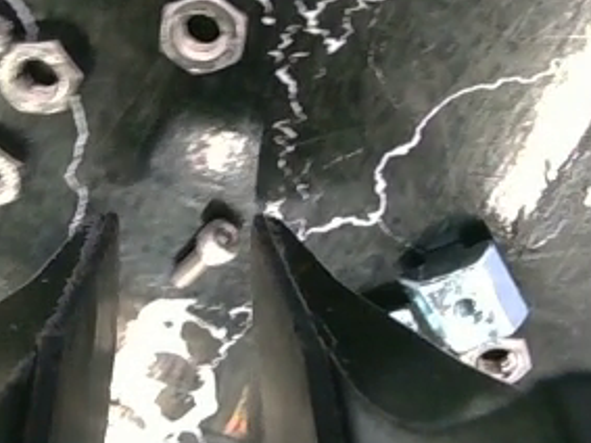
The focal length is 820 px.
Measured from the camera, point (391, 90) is 6 in away.
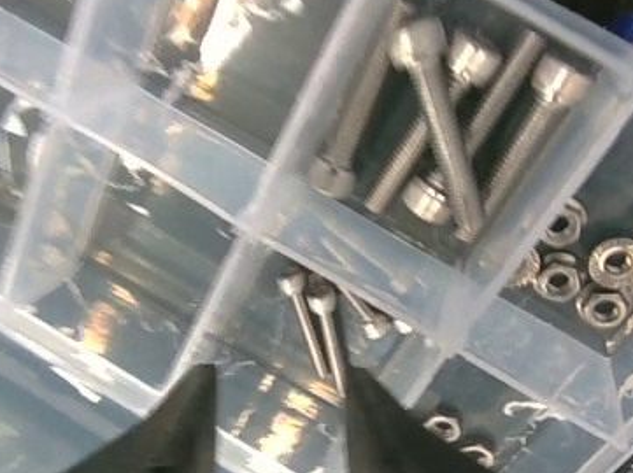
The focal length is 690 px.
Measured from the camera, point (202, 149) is 7 in away.
